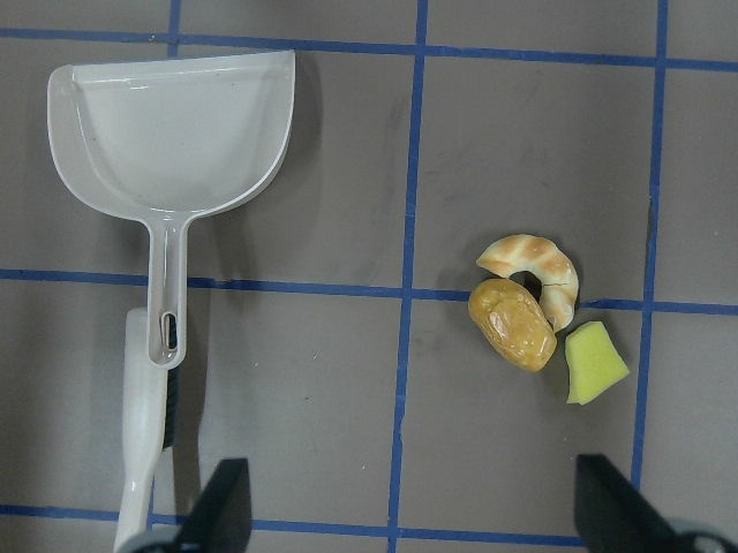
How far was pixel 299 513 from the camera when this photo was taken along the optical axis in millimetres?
526

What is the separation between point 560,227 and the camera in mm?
523

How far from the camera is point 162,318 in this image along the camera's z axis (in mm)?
442

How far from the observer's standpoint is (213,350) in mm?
525

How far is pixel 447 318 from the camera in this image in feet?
1.719

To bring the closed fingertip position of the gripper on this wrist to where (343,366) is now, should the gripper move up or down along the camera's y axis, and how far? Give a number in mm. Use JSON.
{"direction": "down", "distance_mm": 29}

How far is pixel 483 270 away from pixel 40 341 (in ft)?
1.447

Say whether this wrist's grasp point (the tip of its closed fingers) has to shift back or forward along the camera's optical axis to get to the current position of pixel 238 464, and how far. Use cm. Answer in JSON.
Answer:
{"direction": "back", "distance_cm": 2.0}

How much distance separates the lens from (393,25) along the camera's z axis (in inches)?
20.54

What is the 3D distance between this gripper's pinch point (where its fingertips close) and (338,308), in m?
0.367

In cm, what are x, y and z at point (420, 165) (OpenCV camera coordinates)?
(4.9, -11.0, 52.3)

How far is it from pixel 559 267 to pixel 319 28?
0.326 m

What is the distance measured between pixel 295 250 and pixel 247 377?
0.133 meters

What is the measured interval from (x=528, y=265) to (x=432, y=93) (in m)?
0.190

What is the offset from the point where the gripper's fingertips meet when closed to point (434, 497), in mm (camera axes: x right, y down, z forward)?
(50, 158, 365)

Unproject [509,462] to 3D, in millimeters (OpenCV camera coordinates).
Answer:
(136, 181, 525)

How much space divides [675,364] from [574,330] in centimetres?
10.5

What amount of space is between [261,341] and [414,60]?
1.027ft

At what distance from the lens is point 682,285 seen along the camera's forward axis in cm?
52.3

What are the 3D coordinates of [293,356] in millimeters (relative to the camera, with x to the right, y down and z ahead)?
(-75, 77, 524)

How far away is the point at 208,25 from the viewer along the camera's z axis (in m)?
0.523

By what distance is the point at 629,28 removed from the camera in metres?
0.521
